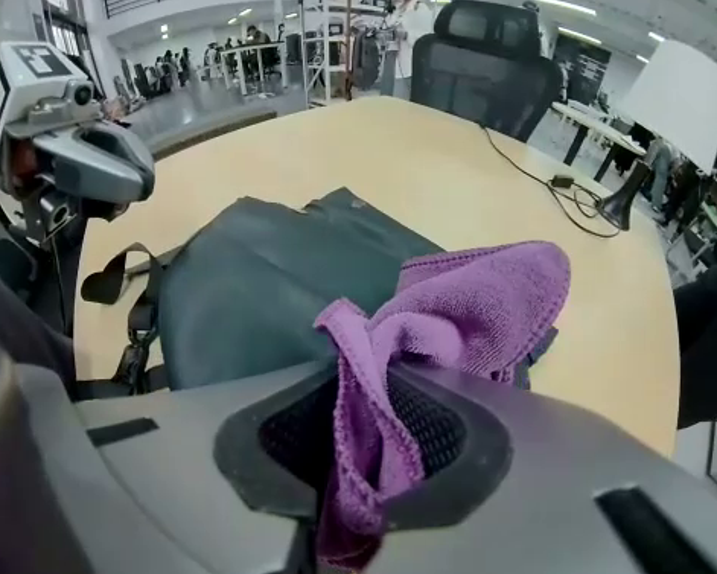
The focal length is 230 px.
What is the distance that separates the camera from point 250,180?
13.74 inches

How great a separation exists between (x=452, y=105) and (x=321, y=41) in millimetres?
2627

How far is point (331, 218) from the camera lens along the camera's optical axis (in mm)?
267

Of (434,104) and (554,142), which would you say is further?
(554,142)

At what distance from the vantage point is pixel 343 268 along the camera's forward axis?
0.218m

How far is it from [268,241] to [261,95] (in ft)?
12.709

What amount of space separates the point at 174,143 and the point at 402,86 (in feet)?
8.171

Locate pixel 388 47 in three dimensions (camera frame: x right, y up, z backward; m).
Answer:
(0.226, 1.955, -1.287)

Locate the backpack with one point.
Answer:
(262, 294)

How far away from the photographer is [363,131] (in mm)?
473

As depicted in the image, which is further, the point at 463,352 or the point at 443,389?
the point at 463,352

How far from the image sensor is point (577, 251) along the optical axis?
25.8cm

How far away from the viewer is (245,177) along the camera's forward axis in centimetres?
35.5

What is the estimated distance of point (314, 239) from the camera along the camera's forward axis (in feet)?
0.754

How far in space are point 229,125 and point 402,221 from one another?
289.4cm

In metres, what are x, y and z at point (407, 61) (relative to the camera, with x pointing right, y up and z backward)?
(0.374, 1.794, -1.300)

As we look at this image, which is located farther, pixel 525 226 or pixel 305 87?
pixel 305 87

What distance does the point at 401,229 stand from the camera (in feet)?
0.871
